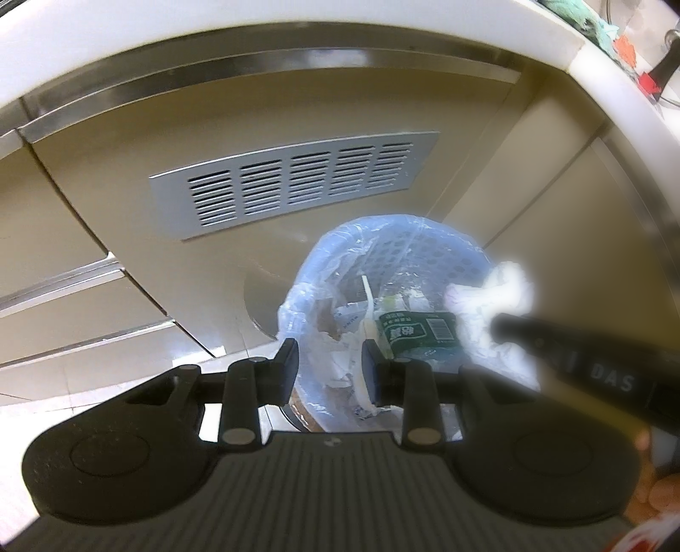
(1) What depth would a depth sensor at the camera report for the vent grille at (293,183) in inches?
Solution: 9.6 inches
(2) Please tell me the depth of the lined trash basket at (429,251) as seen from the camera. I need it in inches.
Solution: 13.9 inches
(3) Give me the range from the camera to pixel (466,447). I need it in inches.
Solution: 2.1 inches
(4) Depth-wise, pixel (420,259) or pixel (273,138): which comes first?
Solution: pixel (273,138)
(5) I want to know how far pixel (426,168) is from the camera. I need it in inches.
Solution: 11.5 inches
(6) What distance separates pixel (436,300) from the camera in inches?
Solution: 15.4 inches
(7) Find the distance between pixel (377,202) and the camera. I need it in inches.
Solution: 12.6 inches
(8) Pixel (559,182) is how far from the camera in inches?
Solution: 9.4 inches
